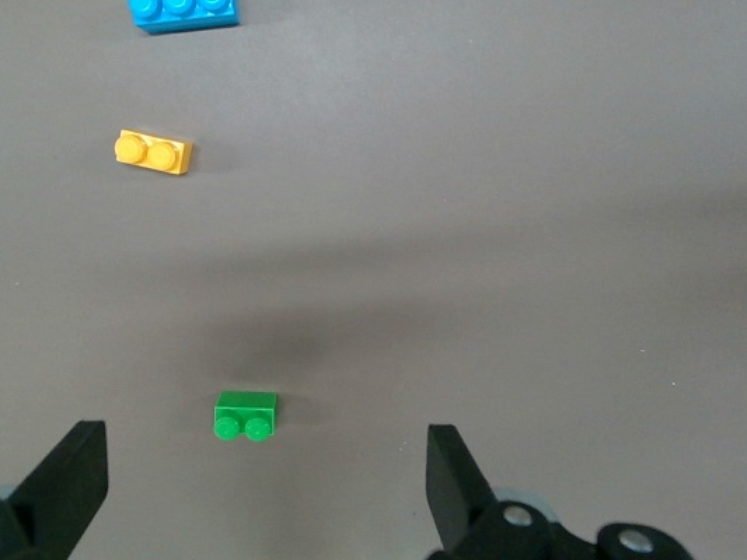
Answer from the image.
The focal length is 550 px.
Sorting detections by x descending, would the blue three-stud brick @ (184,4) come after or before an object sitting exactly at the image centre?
After
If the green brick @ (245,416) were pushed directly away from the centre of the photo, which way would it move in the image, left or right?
Left
